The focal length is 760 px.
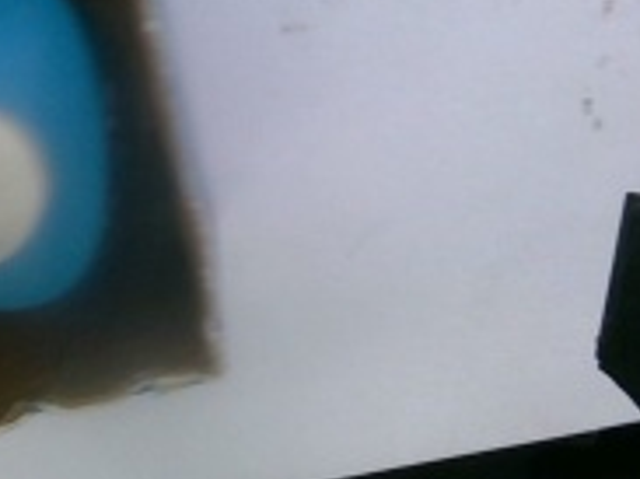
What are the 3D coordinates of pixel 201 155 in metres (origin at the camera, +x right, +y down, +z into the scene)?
(-0.054, -0.038, 0.340)

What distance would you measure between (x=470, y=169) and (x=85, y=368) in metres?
0.219

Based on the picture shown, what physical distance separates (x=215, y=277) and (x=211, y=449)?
0.088m

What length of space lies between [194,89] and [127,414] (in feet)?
0.529

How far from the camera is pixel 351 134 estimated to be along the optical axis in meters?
0.351

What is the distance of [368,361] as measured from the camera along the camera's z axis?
38.3 centimetres

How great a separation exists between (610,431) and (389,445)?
250 mm

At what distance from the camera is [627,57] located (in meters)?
0.367

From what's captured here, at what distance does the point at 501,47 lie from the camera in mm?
354

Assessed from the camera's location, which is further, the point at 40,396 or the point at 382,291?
the point at 382,291

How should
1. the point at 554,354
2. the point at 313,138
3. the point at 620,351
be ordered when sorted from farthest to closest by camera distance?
the point at 554,354 > the point at 313,138 > the point at 620,351

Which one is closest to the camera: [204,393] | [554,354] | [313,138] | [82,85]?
[82,85]

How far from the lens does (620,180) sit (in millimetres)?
382

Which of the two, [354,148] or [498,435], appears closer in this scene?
[354,148]

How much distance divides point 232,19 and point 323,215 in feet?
0.326

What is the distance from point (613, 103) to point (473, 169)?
2.79 inches

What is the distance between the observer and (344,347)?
14.91 inches

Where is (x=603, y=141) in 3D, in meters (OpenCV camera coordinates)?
(0.129, -0.047, 0.375)

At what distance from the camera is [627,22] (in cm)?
36.2

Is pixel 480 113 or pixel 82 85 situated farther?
pixel 480 113

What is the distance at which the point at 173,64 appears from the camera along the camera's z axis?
0.327m

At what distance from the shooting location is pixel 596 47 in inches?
14.27

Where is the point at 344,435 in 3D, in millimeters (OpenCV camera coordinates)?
(10, 96, 391)
